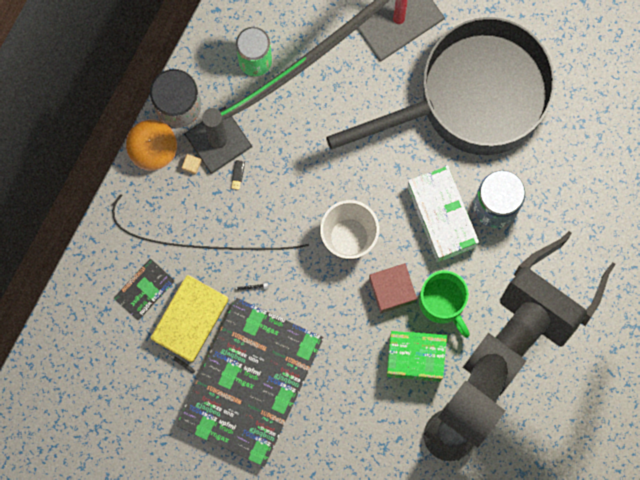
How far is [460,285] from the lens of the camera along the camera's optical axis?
149.96 inches

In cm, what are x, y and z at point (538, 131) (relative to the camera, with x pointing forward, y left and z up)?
(387.2, -34.4, 17.1)

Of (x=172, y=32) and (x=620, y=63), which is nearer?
(x=620, y=63)

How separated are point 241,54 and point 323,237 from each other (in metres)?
0.306

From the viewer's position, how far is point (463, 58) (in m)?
3.883

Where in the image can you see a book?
[250, 381]

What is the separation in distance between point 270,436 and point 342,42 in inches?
24.92

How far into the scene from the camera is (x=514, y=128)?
386.9 centimetres

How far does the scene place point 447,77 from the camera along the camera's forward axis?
3880mm

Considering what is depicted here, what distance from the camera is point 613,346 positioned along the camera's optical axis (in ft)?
12.564

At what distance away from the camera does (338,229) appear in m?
3.850

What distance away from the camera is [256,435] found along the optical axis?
3788 millimetres

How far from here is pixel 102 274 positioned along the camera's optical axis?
3.846m

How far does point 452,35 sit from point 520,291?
21.05 inches

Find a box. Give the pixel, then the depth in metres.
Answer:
(416,356), 3.751 metres

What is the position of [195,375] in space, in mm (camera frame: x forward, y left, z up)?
(3826, 193, -211)

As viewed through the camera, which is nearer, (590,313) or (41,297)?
(590,313)

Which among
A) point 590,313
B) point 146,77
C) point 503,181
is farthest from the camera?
point 146,77

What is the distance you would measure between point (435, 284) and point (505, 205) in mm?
204
